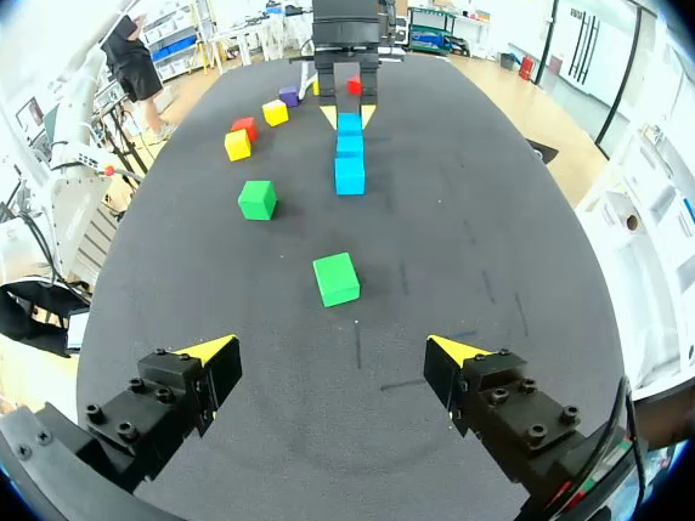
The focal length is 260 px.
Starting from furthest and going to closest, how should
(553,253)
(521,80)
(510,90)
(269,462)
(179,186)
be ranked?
1. (521,80)
2. (510,90)
3. (179,186)
4. (553,253)
5. (269,462)

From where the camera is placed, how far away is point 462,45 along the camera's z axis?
2.856 m

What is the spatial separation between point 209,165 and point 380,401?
36.1 cm

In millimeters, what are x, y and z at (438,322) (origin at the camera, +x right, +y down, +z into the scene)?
(77, 53, 206)

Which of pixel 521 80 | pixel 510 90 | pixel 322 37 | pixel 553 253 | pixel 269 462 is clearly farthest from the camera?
pixel 521 80

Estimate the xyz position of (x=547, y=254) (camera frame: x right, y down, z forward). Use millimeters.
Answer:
(236, -4, 236)

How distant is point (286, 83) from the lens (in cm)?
45.2

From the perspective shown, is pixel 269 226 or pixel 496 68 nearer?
pixel 269 226

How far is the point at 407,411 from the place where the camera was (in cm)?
17.1

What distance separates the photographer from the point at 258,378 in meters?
0.184

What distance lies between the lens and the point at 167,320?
0.672 ft

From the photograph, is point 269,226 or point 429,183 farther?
point 429,183

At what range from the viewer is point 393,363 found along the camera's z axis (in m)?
0.191

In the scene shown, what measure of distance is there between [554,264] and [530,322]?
90 millimetres

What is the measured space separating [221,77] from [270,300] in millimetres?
699

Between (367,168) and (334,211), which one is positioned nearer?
(334,211)

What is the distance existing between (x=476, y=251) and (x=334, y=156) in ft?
0.684

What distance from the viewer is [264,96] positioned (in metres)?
0.422

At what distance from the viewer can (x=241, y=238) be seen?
25.1 centimetres

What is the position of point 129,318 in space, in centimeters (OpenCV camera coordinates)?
(-23.9, 6.8, 20.2)

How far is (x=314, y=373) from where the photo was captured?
0.615 feet

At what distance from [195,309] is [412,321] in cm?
20.0

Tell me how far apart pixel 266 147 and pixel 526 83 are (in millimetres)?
4562
